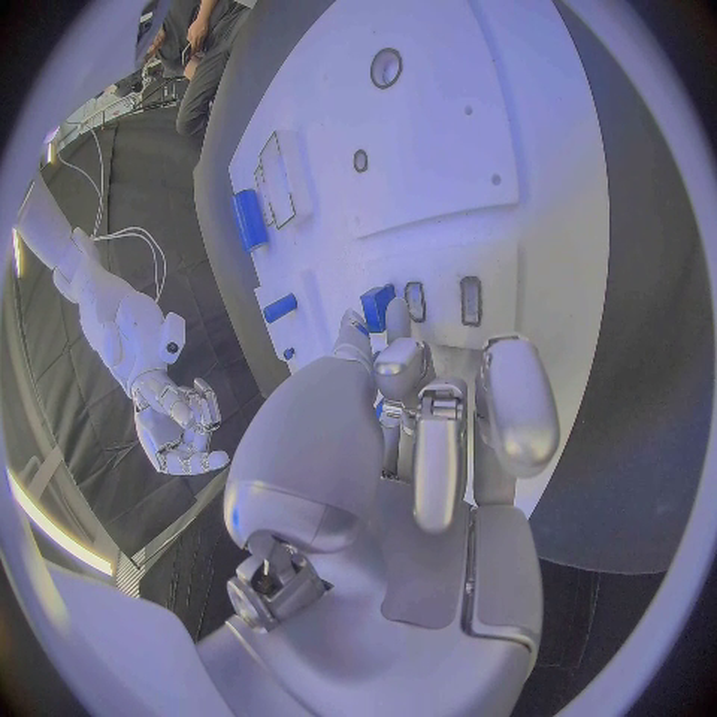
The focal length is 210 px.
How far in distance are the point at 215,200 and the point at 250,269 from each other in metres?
0.175

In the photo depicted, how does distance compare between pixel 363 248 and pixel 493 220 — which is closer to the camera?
pixel 493 220

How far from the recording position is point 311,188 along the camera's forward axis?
150 millimetres

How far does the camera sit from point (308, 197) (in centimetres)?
15.2

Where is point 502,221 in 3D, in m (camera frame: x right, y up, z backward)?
(0.072, 0.057, -0.081)

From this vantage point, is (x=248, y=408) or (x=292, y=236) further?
(x=248, y=408)

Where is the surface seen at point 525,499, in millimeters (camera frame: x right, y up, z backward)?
(149, -103, -136)

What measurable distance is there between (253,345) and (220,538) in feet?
2.603

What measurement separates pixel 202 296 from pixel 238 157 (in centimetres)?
86.2

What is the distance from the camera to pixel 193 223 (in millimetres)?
664

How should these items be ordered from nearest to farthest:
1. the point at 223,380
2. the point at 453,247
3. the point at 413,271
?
the point at 453,247, the point at 413,271, the point at 223,380

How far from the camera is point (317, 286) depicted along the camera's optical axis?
0.200 m

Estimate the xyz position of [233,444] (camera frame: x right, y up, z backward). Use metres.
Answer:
(-0.815, -0.424, -1.088)

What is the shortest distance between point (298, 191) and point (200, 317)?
1010 millimetres

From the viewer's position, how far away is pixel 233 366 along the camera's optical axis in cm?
104.0

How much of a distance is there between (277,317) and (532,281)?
0.218 meters

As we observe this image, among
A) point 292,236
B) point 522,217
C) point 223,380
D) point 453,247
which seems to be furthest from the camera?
point 223,380

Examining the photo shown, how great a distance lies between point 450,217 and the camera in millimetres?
98

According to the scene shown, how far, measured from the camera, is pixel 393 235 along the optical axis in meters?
0.125

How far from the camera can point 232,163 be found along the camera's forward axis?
212 millimetres

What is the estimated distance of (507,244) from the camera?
0.081 m

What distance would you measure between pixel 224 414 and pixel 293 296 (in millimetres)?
1148

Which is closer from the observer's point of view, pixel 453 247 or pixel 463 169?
pixel 463 169
